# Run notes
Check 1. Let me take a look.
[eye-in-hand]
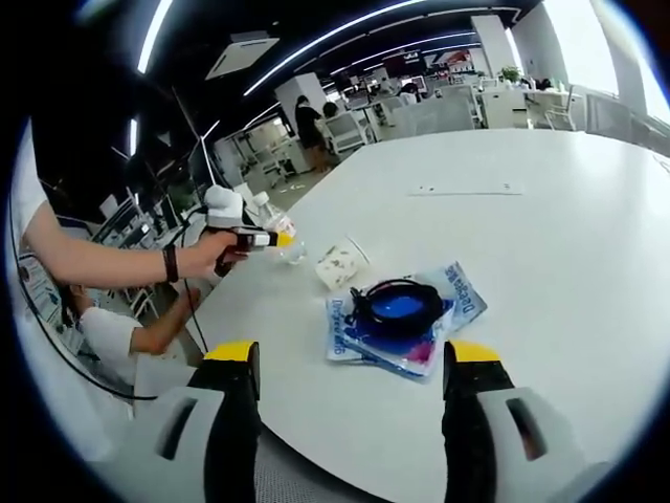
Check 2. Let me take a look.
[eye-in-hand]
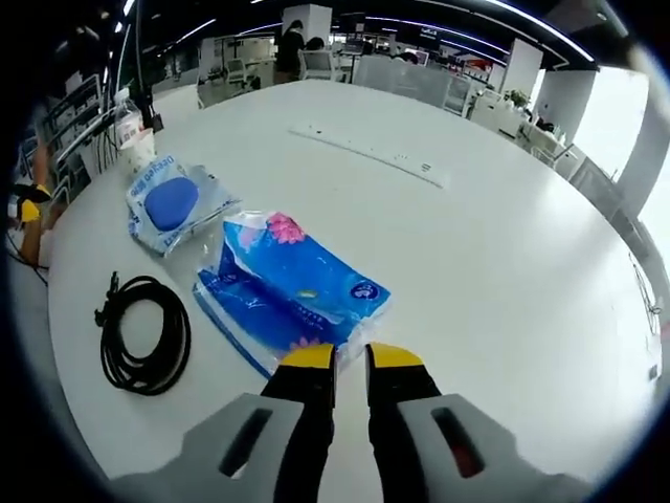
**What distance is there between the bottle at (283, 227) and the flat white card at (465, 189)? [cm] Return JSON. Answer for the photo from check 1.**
{"estimate_cm": 43.6}

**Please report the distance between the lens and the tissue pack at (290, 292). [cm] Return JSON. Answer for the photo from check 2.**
{"estimate_cm": 14.1}

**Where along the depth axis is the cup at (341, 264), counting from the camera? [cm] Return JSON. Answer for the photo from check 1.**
{"estimate_cm": 36.3}

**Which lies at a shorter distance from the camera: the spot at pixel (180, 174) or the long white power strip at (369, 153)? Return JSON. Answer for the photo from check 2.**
{"estimate": "spot at pixel (180, 174)"}

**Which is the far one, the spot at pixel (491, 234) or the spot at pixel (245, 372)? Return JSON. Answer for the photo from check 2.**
{"estimate": "spot at pixel (491, 234)"}

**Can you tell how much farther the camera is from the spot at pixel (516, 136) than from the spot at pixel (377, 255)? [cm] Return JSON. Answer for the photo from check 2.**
{"estimate_cm": 308.1}

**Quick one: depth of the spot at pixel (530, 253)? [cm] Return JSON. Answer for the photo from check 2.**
{"estimate_cm": 23.2}

